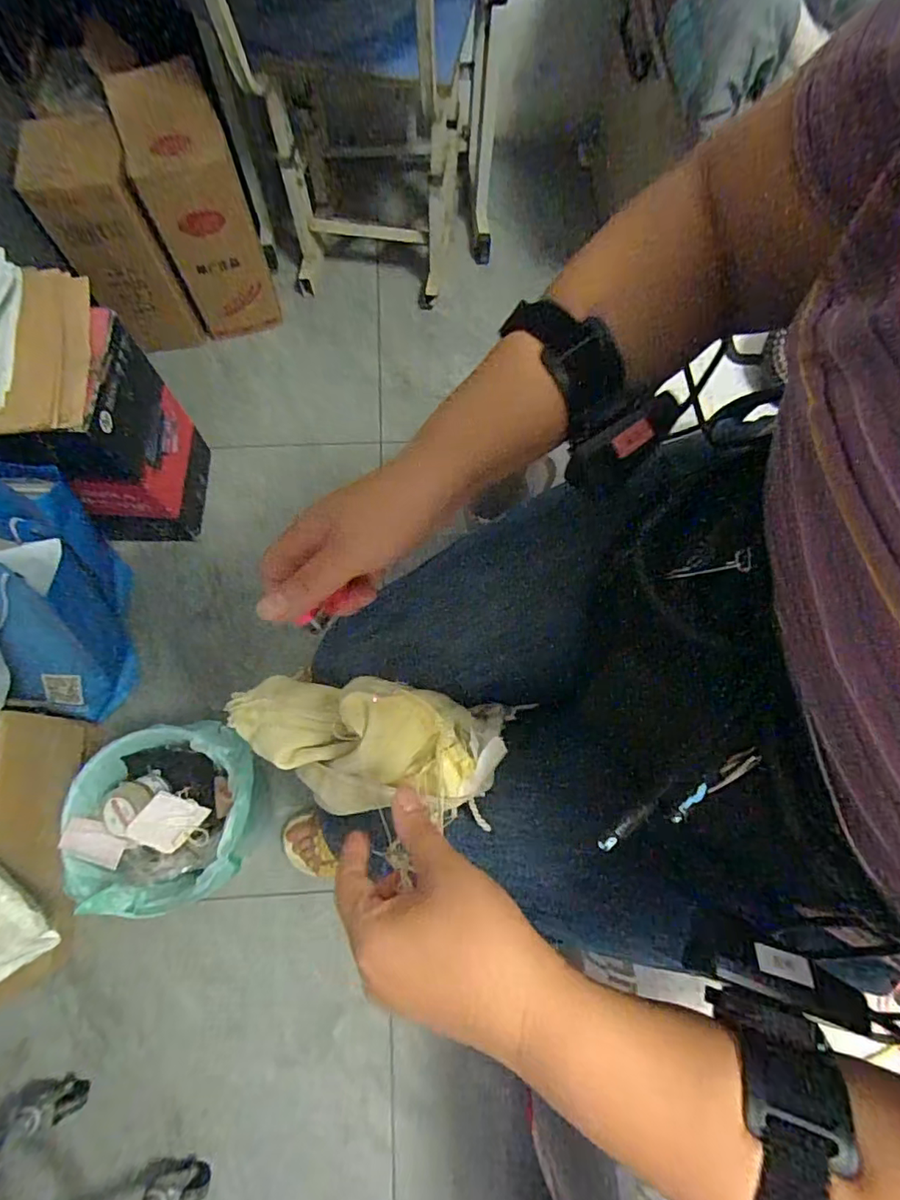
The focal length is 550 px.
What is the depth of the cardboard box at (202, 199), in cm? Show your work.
Endpoints: (148, 66), (238, 336)
Actual size ≈ 52.8 cm
Size in pixels = sqrt((238 - 148)^2 + (336 - 66)^2) = 285 px
Distance = focal length * actual size / size in pixels = 550 * 52.8 / 285 = 101.9 cm
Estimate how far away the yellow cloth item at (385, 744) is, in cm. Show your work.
Endpoints: (225, 711), (510, 717)
Actual size ≈ 20.1 cm
Size in pixels = sqrt((510 - 225)^2 + (717 - 711)^2) = 285 px
Distance = focal length * actual size / size in pixels = 550 * 20.1 / 285 = 38.8 cm
